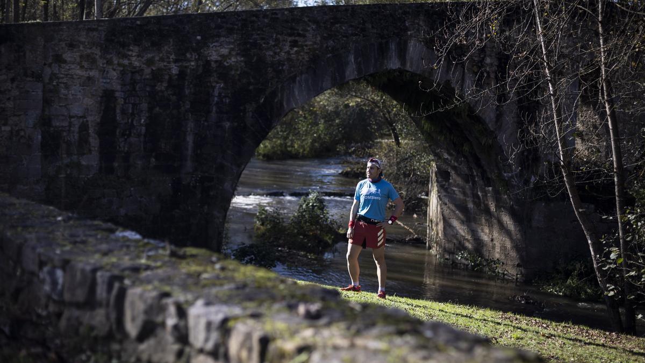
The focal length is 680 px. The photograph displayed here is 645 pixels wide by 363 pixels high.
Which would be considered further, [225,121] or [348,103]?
[348,103]

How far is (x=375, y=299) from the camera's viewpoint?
8094 millimetres

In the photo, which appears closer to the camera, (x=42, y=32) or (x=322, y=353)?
(x=322, y=353)

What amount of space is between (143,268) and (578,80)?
10.7 metres

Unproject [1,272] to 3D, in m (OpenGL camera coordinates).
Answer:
(-1.73, -0.49, -3.70)

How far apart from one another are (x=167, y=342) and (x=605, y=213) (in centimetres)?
1162

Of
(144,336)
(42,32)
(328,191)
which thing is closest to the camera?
(144,336)

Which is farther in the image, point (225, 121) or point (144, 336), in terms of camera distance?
point (225, 121)

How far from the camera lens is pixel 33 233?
3.65 metres

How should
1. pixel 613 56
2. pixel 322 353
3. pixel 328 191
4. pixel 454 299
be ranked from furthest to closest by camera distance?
pixel 328 191 > pixel 454 299 > pixel 613 56 > pixel 322 353

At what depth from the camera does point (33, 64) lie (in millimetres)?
9320

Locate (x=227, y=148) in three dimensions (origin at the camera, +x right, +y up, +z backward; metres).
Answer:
(-1.47, 0.52, -10.62)

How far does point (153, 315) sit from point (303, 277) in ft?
32.6

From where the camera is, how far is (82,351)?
3002 mm

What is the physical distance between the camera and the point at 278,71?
35.0ft

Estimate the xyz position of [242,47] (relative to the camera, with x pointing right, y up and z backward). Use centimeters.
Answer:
(-121, 203, -1038)

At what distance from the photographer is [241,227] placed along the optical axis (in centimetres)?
1661

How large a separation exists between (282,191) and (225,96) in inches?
444

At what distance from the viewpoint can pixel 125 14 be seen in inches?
859

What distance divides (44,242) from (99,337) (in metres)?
0.79

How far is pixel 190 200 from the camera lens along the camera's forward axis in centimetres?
1060

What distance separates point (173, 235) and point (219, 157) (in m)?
1.39

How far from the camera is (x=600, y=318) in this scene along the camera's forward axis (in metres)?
11.2
